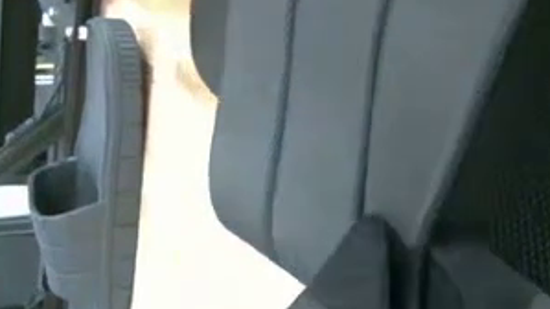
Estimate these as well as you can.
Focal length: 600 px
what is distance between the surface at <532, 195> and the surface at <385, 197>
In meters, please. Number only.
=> 0.031
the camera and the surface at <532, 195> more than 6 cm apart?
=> yes
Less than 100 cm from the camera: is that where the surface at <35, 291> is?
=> yes
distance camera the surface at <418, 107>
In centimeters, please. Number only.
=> 9.8
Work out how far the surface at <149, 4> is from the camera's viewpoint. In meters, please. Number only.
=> 0.424
